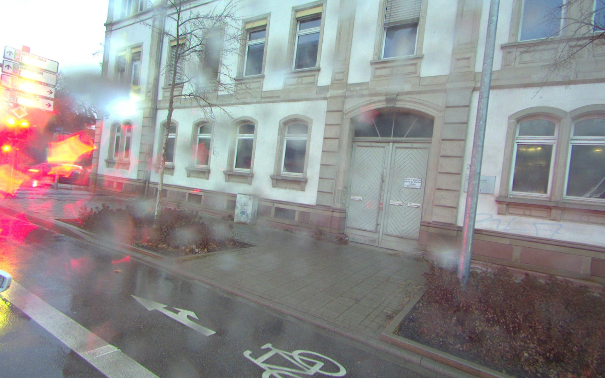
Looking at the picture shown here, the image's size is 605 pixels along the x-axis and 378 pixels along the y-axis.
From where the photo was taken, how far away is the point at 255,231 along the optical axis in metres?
10.8

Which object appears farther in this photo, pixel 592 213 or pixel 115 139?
pixel 115 139

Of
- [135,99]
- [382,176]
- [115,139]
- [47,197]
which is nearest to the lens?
[382,176]

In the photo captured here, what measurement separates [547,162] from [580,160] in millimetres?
595

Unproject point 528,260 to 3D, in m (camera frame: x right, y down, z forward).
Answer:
(5.23, 1.42, 7.23)

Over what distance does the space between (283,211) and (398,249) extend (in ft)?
13.9

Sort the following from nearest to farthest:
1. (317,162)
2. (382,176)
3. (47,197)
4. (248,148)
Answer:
(382,176), (317,162), (248,148), (47,197)

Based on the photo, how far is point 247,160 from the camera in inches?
471

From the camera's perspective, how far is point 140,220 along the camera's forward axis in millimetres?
7016

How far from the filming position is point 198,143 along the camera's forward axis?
13846 mm

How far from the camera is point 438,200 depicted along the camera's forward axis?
8.25 m

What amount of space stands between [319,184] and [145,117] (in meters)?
10.3

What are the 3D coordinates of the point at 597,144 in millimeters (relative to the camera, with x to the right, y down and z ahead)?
(6502, -1140, 6893)

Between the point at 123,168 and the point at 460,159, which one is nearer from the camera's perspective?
the point at 460,159

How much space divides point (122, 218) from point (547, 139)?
10125 millimetres

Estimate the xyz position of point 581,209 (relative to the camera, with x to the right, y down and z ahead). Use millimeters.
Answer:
(6072, 254, 6804)

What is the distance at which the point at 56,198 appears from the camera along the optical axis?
14230 millimetres

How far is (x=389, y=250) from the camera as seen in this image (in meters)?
9.26

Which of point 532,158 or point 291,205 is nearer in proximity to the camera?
point 532,158

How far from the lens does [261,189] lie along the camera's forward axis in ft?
38.0

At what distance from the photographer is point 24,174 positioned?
29934 millimetres

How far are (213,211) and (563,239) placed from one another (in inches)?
439

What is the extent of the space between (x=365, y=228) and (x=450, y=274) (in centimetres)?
472
